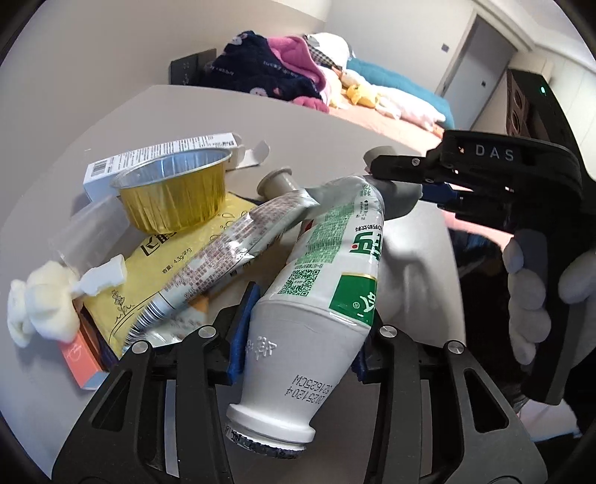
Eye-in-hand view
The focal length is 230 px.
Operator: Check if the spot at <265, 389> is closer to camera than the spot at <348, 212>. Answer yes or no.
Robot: yes
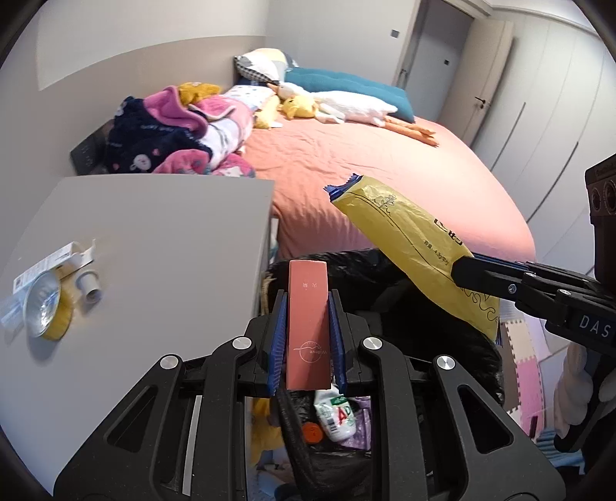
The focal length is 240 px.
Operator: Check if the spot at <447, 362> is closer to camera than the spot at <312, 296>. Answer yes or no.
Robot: yes
